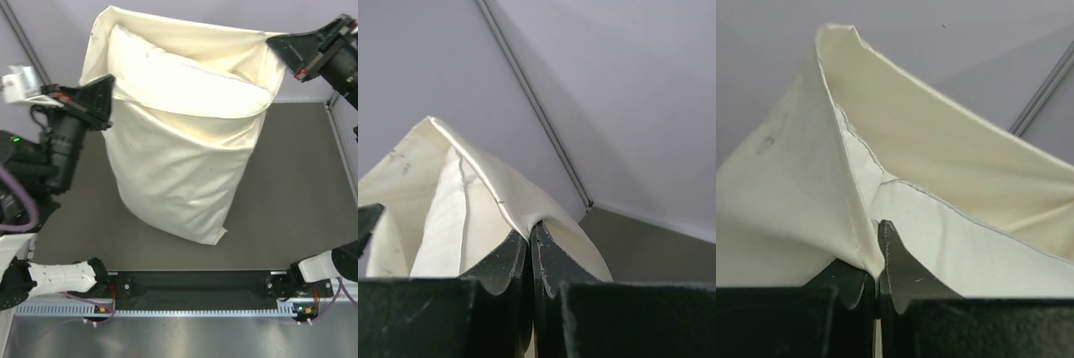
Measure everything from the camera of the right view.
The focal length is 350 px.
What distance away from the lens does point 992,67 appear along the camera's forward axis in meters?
0.803

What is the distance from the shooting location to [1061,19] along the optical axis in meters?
0.802

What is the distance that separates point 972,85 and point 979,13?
158 millimetres

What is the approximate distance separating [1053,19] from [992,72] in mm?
172

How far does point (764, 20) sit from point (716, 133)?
228 mm

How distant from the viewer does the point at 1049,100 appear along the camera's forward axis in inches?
34.04

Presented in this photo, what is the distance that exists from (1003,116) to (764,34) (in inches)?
24.20

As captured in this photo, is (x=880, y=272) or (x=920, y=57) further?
(x=920, y=57)

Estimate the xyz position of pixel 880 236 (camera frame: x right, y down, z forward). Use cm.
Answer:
(-0.5, 2.0, 12.1)

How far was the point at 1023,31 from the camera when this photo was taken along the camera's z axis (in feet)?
2.552

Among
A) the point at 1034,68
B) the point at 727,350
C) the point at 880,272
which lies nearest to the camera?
the point at 727,350

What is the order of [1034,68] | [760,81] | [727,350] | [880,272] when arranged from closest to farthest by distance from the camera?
[727,350]
[880,272]
[760,81]
[1034,68]

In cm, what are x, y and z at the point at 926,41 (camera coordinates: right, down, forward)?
(6.3, -27.4, 69.6)

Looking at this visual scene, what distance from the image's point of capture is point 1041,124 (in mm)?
893

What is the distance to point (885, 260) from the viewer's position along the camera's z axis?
3.83 inches

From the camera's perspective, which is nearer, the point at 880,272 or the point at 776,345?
the point at 776,345

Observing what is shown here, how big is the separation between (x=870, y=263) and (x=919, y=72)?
26.99 inches

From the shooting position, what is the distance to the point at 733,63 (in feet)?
1.913

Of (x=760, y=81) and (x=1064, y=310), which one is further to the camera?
(x=760, y=81)

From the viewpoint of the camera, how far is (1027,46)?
2.655 feet

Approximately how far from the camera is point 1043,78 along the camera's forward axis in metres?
0.890

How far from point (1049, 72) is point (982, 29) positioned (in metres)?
0.257

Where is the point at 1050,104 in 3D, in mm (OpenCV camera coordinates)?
(382, -182, 869)
